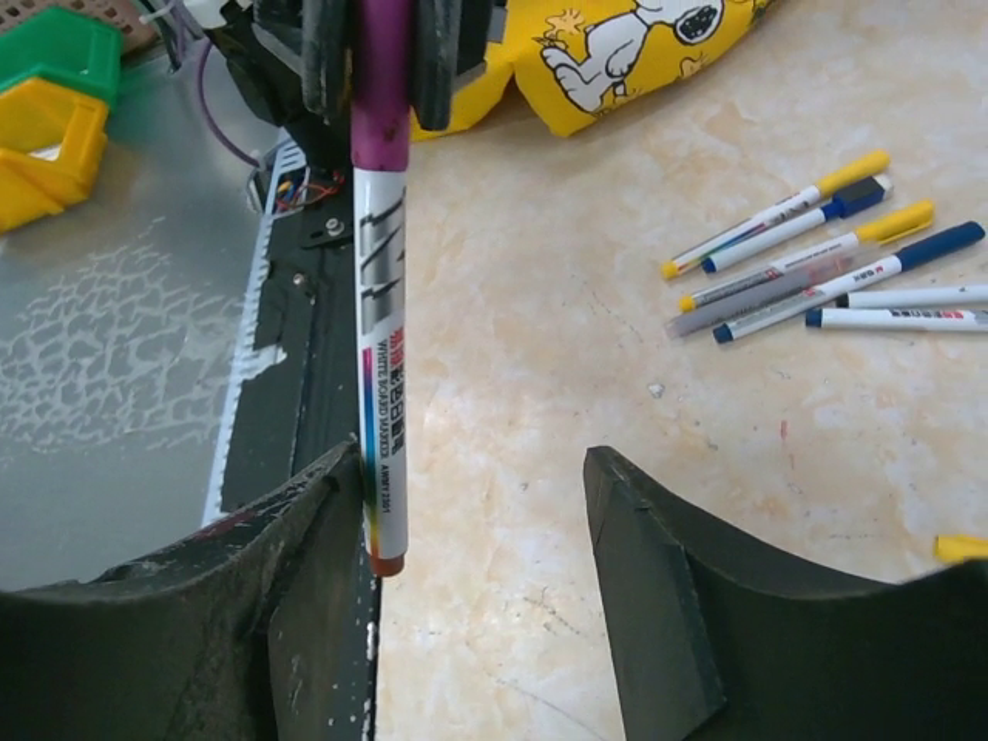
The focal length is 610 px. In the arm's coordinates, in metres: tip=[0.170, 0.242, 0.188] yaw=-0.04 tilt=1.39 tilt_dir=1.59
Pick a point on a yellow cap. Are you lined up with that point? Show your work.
Yellow cap: at (903, 223)
Going straight down, the gripper lands at: (591, 585)
Gap right in the picture ~ 0.185 m
Gap up in the picture ~ 0.175 m
Picture right, in the arm's axes = (cos(yaw), sin(yaw)) = (cos(-0.04), sin(-0.04)) = (0.999, -0.040)
Picture up, in the arm's axes = (-sin(yaw), cos(yaw)) = (0.040, 0.999)
Move = gap right * picture right + gap up * picture up = 0.185 * (0.999, -0.040) + 0.175 * (0.040, 0.999) = (0.192, 0.167) m
Goal = tip + move = (0.170, 0.242) + (0.192, 0.167) = (0.362, 0.409) m
Distance to move = sqrt(0.192**2 + 0.167**2) = 0.254 m
Lined up (within 0.02 m)? 0.254 >= 0.02, so no
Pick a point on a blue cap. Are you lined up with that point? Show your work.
Blue cap: at (862, 193)
Going straight down, the gripper lands at: (591, 585)
Gap right in the picture ~ 0.170 m
Gap up in the picture ~ 0.198 m
Picture right, in the arm's axes = (cos(yaw), sin(yaw)) = (cos(-0.04), sin(-0.04)) = (0.999, -0.040)
Picture up, in the arm's axes = (-sin(yaw), cos(yaw)) = (0.040, 0.999)
Move = gap right * picture right + gap up * picture up = 0.170 * (0.999, -0.040) + 0.198 * (0.040, 0.999) = (0.178, 0.191) m
Goal = tip + move = (0.170, 0.242) + (0.178, 0.191) = (0.348, 0.433) m
Distance to move = sqrt(0.178**2 + 0.191**2) = 0.261 m
Lined up (within 0.02 m)? 0.261 >= 0.02, so no
